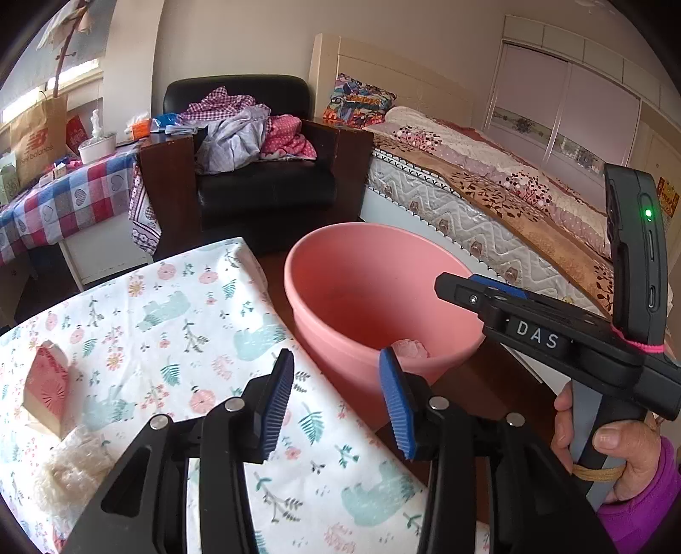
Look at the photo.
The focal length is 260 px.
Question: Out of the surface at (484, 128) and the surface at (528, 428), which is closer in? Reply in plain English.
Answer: In the depth comparison of the surface at (484, 128) and the surface at (528, 428), the closer one is the surface at (528, 428).

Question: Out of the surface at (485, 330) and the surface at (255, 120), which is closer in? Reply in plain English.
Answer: In the depth comparison of the surface at (485, 330) and the surface at (255, 120), the closer one is the surface at (485, 330).

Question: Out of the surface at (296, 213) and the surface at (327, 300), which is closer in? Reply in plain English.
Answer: In the depth comparison of the surface at (296, 213) and the surface at (327, 300), the closer one is the surface at (327, 300).

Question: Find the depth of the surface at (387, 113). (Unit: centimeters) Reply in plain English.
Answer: Seen from the camera, the surface at (387, 113) lies at a depth of 130.2cm.

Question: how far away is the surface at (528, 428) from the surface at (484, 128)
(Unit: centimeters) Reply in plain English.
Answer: The vector from the surface at (484, 128) to the surface at (528, 428) has a length of 341.9cm.

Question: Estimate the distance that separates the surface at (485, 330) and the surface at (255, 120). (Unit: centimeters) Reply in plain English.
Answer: As the crow flies, the surface at (485, 330) to the surface at (255, 120) is 114.8cm.

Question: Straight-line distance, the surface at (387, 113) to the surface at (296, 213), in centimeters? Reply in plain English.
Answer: The 3D distance between the surface at (387, 113) and the surface at (296, 213) comes to 91.4cm.

